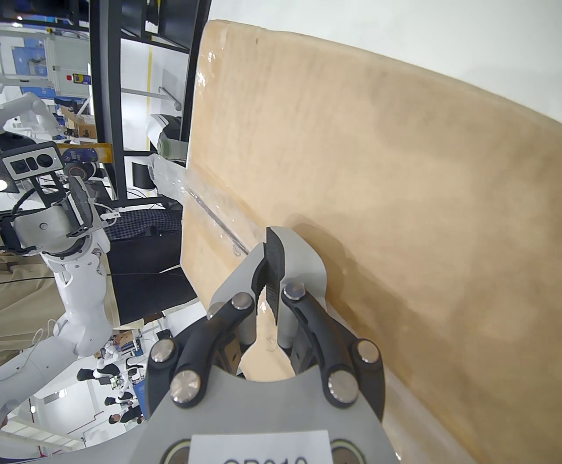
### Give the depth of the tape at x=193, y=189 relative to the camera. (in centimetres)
18.4 centimetres

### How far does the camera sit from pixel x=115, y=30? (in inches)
14.6 inches

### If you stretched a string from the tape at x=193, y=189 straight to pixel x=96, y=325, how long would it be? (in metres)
0.471 metres

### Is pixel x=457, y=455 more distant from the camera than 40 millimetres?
yep

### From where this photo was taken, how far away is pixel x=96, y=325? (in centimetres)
44.5 centimetres

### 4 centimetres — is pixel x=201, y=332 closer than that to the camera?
nope

